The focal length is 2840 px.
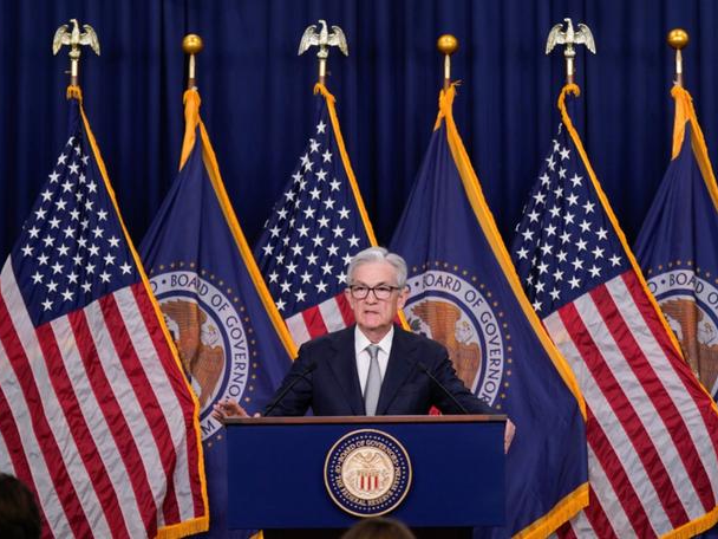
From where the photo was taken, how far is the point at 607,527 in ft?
46.3

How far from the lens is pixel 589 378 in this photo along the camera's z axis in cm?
1425

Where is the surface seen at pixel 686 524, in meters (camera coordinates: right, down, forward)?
(1.62, 1.26, 13.97)

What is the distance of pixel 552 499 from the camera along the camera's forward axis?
13.9m

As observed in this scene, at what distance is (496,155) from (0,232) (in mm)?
2751

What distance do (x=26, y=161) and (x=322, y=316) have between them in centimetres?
211

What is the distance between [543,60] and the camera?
15829 millimetres

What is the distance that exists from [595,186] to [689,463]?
1.57 metres

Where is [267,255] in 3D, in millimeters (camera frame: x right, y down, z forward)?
(-466, -69, 14447)

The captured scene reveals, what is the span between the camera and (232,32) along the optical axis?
623 inches

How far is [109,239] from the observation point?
1422 centimetres

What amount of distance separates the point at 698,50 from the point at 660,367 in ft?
8.22

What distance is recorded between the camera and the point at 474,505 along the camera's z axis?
28.6 feet

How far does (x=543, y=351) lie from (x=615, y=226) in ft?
2.86

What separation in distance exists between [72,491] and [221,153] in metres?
2.71

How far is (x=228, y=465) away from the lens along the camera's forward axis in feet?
29.0

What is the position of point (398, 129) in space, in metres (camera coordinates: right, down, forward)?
(0.22, -0.78, 15.80)

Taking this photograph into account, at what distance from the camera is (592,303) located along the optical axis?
47.2 feet
